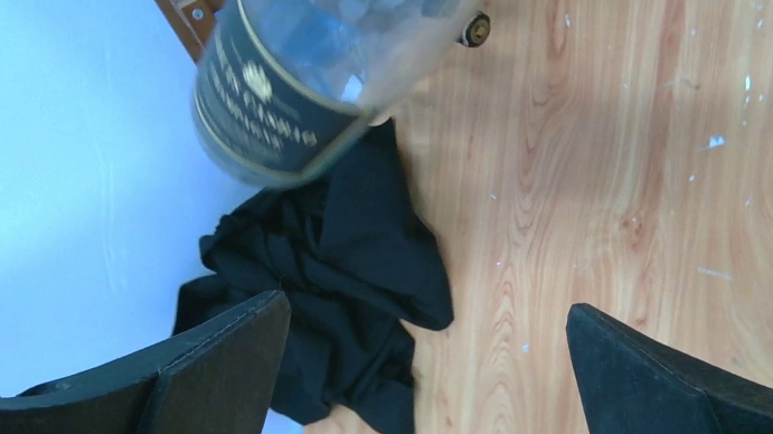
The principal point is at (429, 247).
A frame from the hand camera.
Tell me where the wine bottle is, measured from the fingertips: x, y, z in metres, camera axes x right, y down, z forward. (-0.038, -0.097, 0.033)
